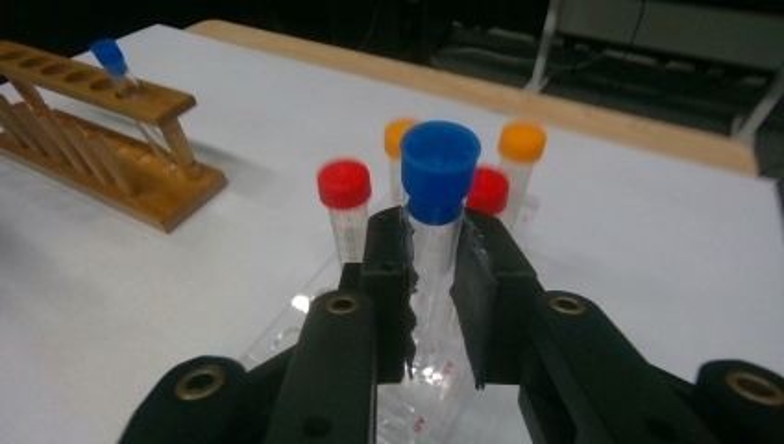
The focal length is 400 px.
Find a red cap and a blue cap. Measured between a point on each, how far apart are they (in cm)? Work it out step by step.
Red cap: at (344, 176), depth ≈ 15.6 cm
Blue cap: at (442, 148), depth ≈ 6.8 cm
Gap in the image plane ≈ 2.7 cm
Depth gap = 15.6 − 6.8 = 8.8 cm
Total distance = √(gap in the image plane² + depth gap²) = √(2.7² + 8.8²) = 9.2 cm
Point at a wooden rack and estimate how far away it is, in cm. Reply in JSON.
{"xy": [145, 176], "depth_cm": 33.7}
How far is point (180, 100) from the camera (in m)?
0.286
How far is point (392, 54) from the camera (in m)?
1.661
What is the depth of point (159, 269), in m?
0.286
